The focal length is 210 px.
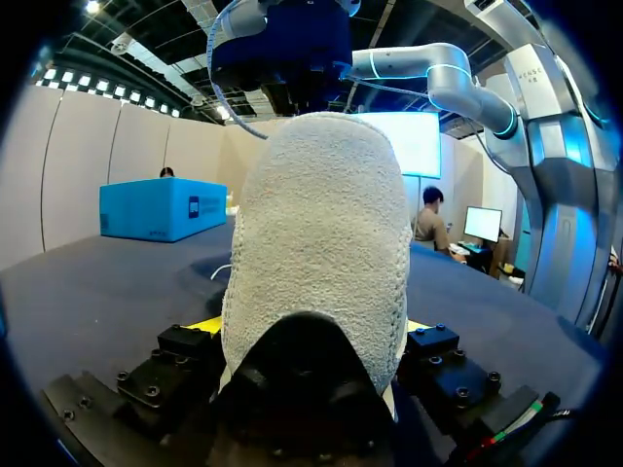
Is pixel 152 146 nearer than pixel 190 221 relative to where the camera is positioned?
No

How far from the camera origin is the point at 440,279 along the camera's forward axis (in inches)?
10.69

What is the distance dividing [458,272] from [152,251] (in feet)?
1.869

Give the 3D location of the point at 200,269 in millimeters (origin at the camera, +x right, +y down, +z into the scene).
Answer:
(-152, 42, 256)

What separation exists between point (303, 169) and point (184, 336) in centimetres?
7.8

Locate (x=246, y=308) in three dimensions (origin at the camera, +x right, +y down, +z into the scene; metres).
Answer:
(-0.021, 0.023, 0.063)

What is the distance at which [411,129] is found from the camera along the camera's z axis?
5.097ft

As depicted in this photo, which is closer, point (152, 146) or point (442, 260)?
point (442, 260)

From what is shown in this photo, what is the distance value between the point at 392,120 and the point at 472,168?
1530mm

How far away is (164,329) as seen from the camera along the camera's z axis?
120 mm

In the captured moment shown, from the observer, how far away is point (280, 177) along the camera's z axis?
0.069 m

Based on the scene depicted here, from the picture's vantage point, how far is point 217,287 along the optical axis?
211mm

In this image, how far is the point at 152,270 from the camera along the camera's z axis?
8.68 inches

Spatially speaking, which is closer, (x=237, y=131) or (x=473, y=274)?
(x=473, y=274)

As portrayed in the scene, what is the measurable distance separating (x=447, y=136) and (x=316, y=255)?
2.860m

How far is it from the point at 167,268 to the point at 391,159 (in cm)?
29.6

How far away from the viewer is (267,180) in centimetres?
7.0

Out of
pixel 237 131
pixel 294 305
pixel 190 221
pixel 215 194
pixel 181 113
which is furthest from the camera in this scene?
pixel 181 113

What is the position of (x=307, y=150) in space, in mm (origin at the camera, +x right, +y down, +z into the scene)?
(-1, -32, 69)

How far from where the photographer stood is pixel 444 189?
6.669 ft

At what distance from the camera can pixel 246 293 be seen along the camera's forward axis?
0.212 feet

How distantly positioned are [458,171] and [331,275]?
2875 millimetres

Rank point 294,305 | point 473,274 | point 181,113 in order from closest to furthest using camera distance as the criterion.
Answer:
1. point 294,305
2. point 473,274
3. point 181,113
